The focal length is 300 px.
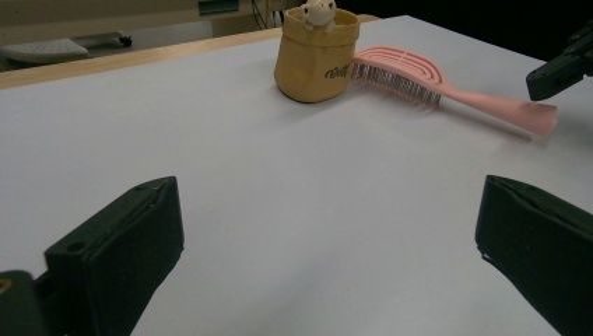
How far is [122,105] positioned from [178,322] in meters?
0.22

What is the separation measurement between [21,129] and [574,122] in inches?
21.81

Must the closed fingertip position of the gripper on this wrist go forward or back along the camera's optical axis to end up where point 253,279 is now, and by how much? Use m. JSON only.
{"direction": "forward", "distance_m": 0.055}

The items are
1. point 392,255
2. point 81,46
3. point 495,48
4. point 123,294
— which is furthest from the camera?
point 81,46

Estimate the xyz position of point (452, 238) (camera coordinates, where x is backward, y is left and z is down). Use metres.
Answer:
(-0.204, -0.105, 0.047)

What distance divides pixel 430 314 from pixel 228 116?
227mm

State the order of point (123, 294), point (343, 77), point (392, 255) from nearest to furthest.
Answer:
point (123, 294), point (392, 255), point (343, 77)

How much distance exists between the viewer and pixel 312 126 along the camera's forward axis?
0.29m

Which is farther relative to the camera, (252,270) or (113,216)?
(252,270)

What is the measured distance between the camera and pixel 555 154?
11.49 inches

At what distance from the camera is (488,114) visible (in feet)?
1.03

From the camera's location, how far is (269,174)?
23.5 centimetres

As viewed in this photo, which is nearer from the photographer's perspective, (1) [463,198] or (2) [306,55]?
(1) [463,198]

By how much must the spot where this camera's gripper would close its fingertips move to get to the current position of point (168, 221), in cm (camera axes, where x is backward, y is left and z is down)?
(3.7, 4.2, 0.6)

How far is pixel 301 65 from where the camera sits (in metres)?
0.29

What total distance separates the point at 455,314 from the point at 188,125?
0.805 feet

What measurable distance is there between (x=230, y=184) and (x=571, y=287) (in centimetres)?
19.2

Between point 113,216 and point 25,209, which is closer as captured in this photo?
point 113,216

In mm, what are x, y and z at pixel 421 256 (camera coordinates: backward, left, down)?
(-190, -78, 56)

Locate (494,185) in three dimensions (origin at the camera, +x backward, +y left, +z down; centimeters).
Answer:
(-8.1, -5.3, 0.5)

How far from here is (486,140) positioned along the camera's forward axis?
30.1cm

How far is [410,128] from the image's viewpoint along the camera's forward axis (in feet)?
1.00

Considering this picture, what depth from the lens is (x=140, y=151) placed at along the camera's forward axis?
0.24 metres

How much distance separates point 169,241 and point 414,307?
0.14 m

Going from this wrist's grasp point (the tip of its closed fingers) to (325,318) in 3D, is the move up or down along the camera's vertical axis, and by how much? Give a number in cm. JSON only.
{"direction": "down", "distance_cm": 7.0}

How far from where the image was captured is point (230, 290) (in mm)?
162

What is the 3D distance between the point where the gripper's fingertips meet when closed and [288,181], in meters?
0.12
